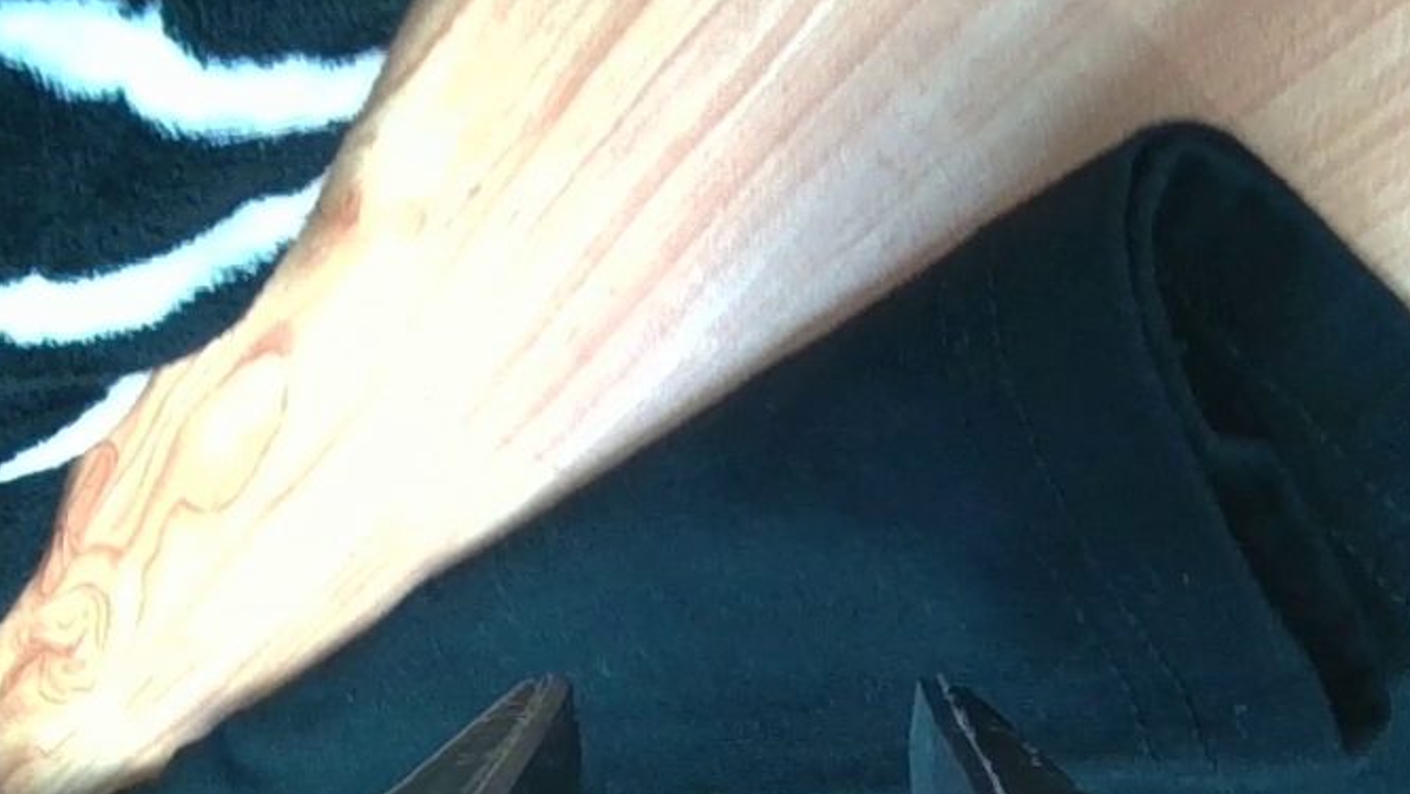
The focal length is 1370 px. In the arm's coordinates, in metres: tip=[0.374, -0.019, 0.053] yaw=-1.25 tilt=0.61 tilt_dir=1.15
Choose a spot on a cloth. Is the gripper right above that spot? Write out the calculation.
Cloth: pixel (1133, 485)
Where the gripper would land: (860, 574)
Error right in the image: about 0.033 m
Error up in the image: about 0.021 m
Image right, in the arm's axes = (cos(yaw), sin(yaw)) = (cos(-1.25), sin(-1.25)) = (0.315, -0.949)
Image up, in the arm's axes = (-sin(yaw), cos(yaw)) = (0.949, 0.315)
Move = error right * image right + error up * image up = 0.033 * (0.315, -0.949) + 0.021 * (0.949, 0.315) = (0.030, -0.025) m
Target = tip + move = (0.374, -0.019) + (0.030, -0.025) = (0.404, -0.044) m
Distance to move = sqrt(0.030^2 + (-0.025)^2) = 0.039 m
Lined up (within 0.02 m)? 0.039 >= 0.02, so no
